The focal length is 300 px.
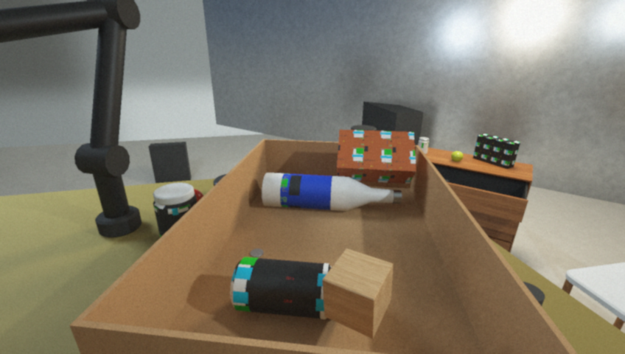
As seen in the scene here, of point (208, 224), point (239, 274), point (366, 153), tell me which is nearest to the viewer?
point (239, 274)

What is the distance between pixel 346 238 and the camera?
0.577m

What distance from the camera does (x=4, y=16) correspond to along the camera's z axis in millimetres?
442

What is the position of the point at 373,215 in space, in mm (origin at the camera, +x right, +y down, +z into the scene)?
(133, 85, 661)

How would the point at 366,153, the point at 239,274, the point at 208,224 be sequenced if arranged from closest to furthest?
the point at 239,274, the point at 208,224, the point at 366,153

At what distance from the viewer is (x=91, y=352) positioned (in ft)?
0.845

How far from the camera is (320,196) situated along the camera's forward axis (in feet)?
2.108

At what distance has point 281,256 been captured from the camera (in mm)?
524

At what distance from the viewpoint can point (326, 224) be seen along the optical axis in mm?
624

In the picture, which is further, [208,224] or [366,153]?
[366,153]

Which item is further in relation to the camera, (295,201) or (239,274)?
(295,201)

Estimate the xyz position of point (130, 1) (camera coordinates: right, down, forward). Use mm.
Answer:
(-331, -319, 550)

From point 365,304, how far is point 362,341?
10.6 centimetres

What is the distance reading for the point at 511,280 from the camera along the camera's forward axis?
0.309 meters

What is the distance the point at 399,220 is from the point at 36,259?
669 mm

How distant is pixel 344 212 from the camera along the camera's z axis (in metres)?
0.672

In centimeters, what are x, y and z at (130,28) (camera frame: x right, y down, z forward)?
(-33.4, -27.3, 55.5)

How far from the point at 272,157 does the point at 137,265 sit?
0.519 metres

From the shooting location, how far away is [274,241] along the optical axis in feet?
1.855

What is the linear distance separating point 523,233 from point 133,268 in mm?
2696

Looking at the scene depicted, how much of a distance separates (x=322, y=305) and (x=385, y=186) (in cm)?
49.2

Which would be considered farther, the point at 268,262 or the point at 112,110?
the point at 112,110

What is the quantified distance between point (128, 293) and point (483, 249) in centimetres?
40.6
